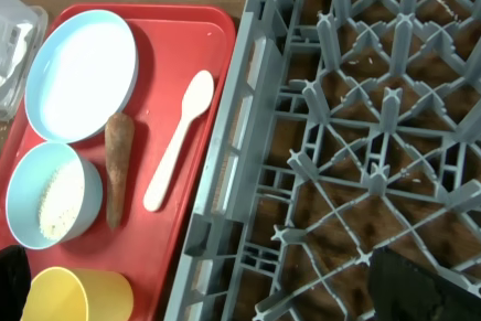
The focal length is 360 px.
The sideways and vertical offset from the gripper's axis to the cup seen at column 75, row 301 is 12.4 centimetres left and 23.0 centimetres down.
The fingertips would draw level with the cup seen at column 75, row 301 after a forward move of 18.2 centimetres.
